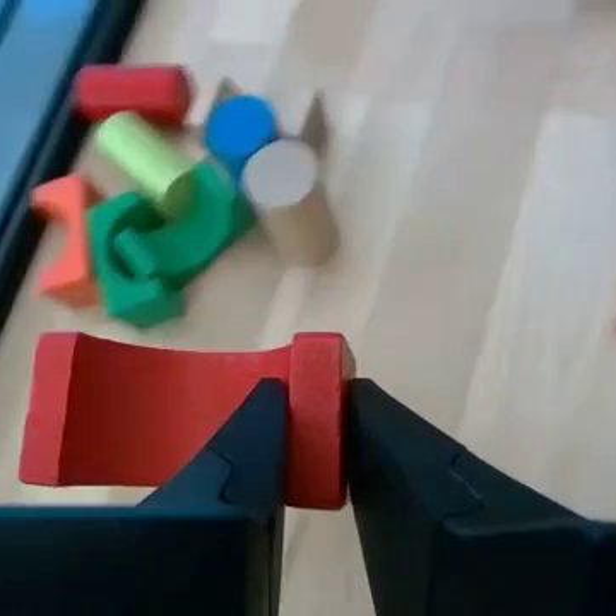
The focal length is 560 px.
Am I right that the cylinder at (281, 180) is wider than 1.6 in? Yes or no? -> no
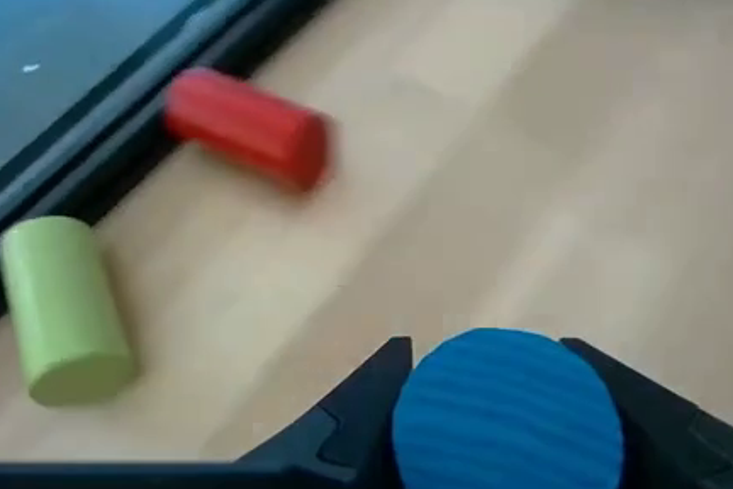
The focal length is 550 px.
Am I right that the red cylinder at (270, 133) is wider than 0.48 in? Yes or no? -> yes
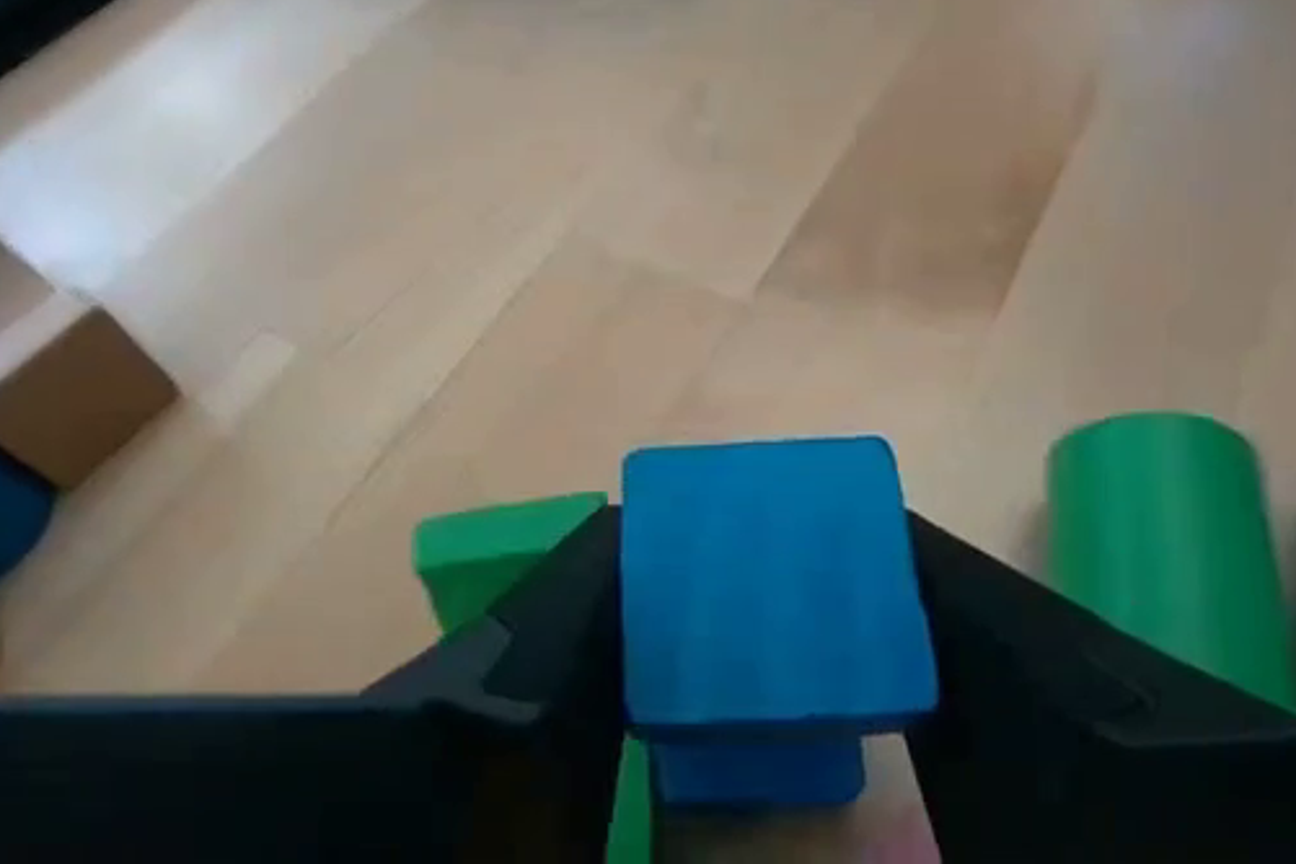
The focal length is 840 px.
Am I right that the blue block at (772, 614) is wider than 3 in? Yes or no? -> no
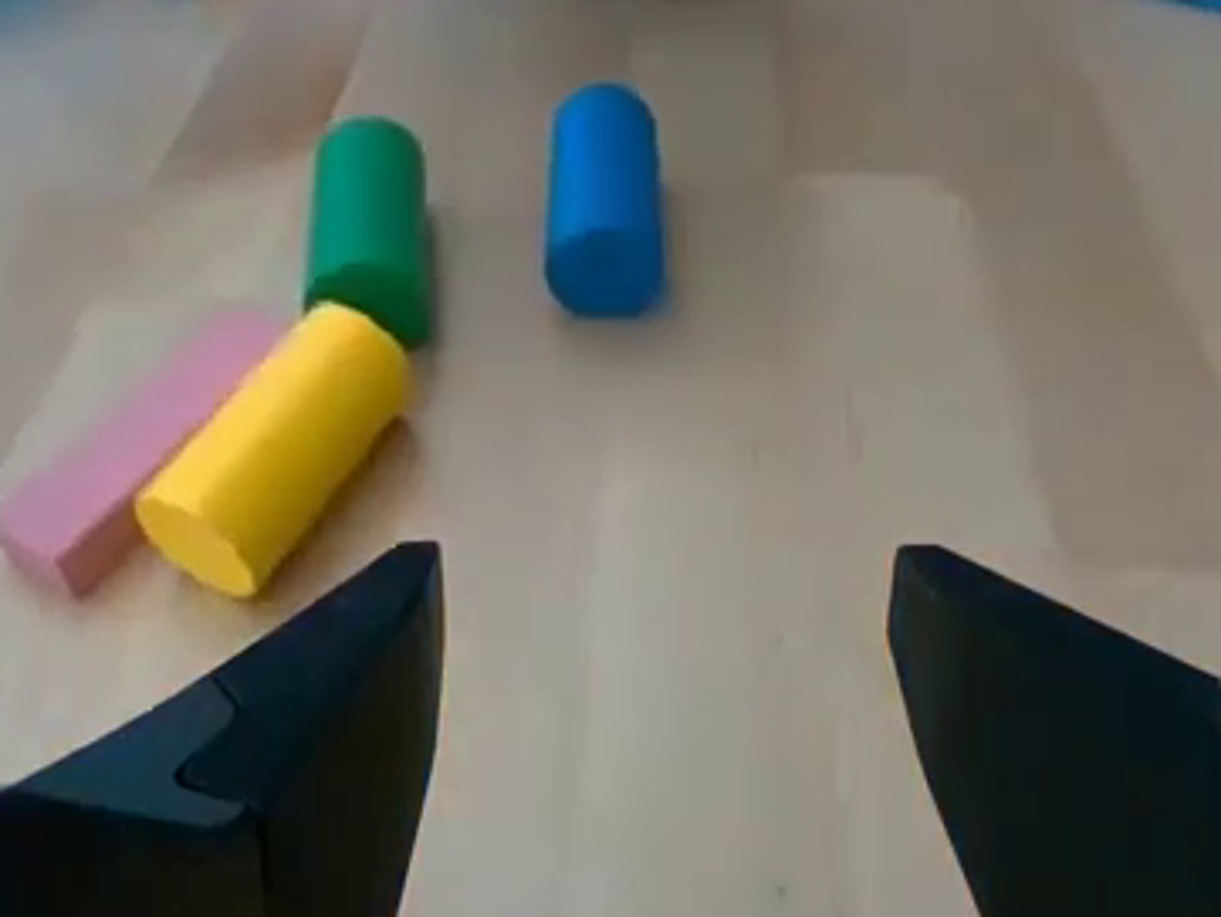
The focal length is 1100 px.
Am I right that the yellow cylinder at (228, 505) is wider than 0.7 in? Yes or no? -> yes
